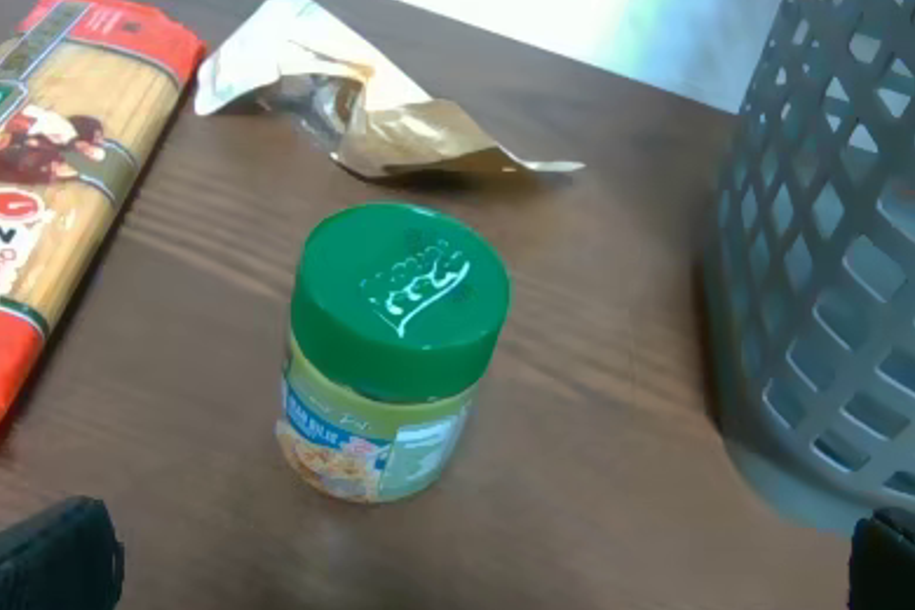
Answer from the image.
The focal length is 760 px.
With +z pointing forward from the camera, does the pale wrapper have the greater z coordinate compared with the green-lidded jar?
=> Yes
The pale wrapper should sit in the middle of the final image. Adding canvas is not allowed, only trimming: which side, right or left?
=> Right
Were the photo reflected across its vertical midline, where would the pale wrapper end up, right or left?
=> Right
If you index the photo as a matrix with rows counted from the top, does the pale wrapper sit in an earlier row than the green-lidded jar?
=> Yes
